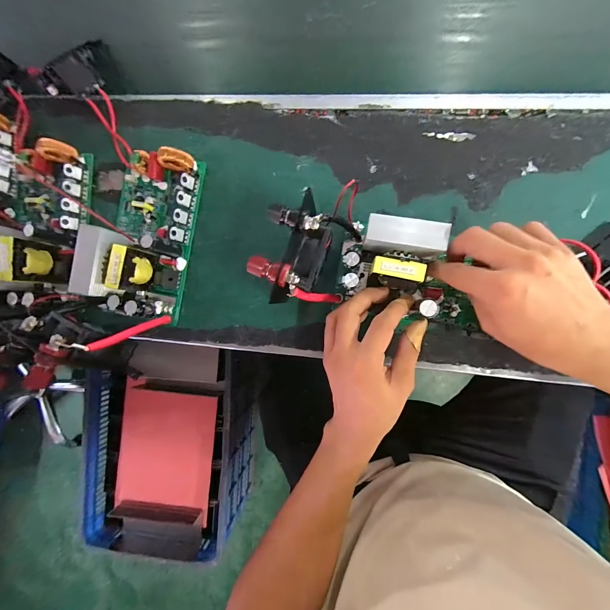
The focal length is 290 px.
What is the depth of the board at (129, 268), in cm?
31.2
